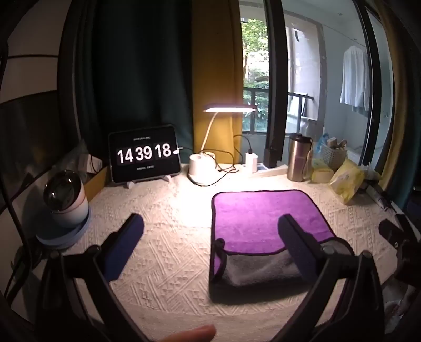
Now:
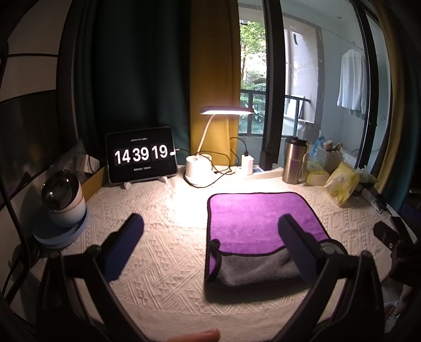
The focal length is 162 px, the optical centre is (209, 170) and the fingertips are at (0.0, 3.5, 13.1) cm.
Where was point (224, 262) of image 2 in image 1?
[229, 262]
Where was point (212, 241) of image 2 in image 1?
[217, 241]
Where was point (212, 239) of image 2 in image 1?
[217, 238]
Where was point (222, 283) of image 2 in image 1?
[227, 284]
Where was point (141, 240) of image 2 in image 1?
[144, 240]
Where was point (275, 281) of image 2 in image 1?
[281, 281]
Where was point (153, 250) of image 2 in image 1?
[157, 250]
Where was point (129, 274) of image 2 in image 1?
[133, 275]
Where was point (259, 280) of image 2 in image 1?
[265, 280]
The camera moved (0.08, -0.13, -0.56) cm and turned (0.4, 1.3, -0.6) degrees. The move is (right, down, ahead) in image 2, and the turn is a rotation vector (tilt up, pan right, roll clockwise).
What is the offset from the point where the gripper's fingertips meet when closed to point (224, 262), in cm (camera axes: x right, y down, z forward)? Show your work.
In image 1: (229, 262)
Lens distortion: too large to triangulate
Depth by eye ≈ 25.4 cm
Right of the camera ≈ 2.7 cm
Down from the camera ≈ 16.6 cm
Offset = (right, down, depth) − fingertips = (2.7, 16.6, 25.4) − (0.0, 3.5, 13.1) = (2.7, 13.1, 12.3) cm
If I closed now, would that point be between the fingertips? no
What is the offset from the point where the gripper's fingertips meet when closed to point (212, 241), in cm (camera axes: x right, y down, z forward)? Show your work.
In image 1: (217, 241)
Lens distortion: small
Without the rotation = (217, 241) rotated by (-0.4, -1.3, 0.6) degrees = (213, 242)
Disparity in x = 213 − 212 = 1 px, too small to triangulate
Depth by eye ≈ 30.4 cm
Right of the camera ≈ 0.7 cm
Down from the camera ≈ 14.4 cm
Offset = (right, down, depth) − fingertips = (0.7, 14.4, 30.4) − (0.0, 3.5, 13.1) = (0.7, 10.9, 17.3) cm
If I closed now, would that point be between the fingertips? no
